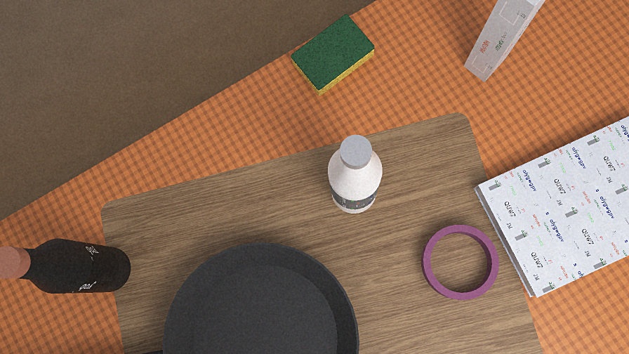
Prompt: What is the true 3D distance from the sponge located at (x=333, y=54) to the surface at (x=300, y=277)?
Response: 0.302m

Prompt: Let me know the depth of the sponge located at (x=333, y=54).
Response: 0.756m

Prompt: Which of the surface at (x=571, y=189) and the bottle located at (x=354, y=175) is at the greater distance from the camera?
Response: The surface at (x=571, y=189)

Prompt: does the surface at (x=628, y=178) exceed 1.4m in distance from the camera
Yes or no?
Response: No

